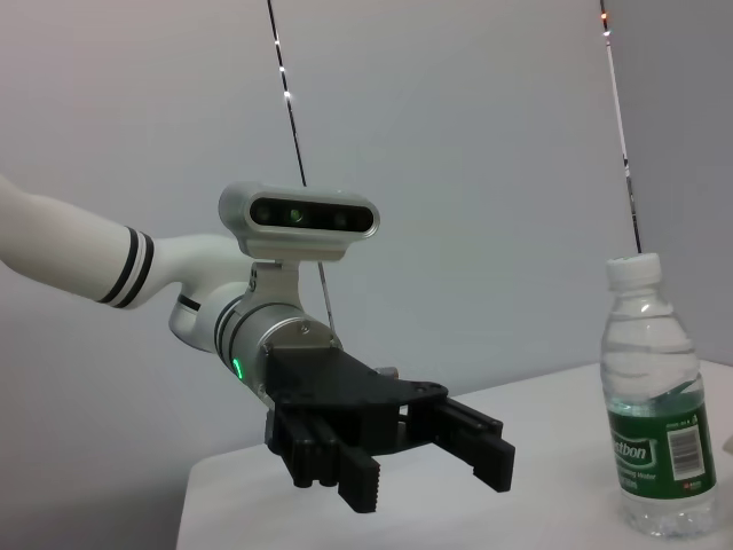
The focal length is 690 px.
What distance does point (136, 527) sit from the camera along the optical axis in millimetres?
810

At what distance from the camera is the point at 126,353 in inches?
31.28

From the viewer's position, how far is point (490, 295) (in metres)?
0.877

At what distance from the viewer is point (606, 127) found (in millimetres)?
881

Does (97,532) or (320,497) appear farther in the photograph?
(97,532)

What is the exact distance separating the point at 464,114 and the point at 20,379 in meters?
0.601

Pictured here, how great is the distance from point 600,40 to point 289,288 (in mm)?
622

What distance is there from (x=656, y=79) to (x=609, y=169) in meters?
0.125

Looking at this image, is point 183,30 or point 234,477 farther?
point 183,30

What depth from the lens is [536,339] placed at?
888 mm

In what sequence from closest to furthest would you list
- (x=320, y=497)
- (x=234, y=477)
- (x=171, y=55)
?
1. (x=320, y=497)
2. (x=234, y=477)
3. (x=171, y=55)

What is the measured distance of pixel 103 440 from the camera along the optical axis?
2.617ft

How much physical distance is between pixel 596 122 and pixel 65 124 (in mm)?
633

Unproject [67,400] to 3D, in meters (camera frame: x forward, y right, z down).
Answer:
(0.789, -0.346, 0.140)

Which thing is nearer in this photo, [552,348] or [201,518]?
[201,518]

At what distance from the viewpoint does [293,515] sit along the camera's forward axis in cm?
58.8

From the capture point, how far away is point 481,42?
2.800ft

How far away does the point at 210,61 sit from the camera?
0.808m

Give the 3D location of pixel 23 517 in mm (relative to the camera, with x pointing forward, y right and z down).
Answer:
(791, -397, 273)

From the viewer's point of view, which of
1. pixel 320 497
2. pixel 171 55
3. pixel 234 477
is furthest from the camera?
pixel 171 55

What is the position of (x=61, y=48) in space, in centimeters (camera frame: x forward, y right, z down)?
(78.3, -35.0, -25.5)

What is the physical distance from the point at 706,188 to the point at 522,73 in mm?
256

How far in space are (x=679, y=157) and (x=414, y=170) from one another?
30.2cm
